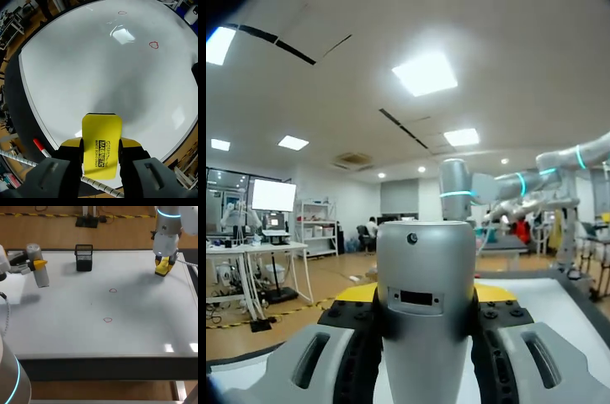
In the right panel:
How far is the spot at [367, 176] to the probe at [425, 312]?
a) 8.65 m b) 3.80 m c) 5.74 m d) 2.52 m
-> c)
Depth reading at the probe at [425, 312]?
a) 0.07 m b) 0.12 m
-> a)
At what distance from the camera does the spot at [525, 227] appear?
a) 3.69 m b) 0.39 m c) 1.75 m d) 0.83 m
-> a)
The spot at [447, 295] is how far from the camera?
a) 0.04 m b) 0.07 m
-> b)
Judging from the image, how far is the spot at [525, 227] from the spot at [398, 153]?
a) 3.64 m b) 1.87 m
-> a)
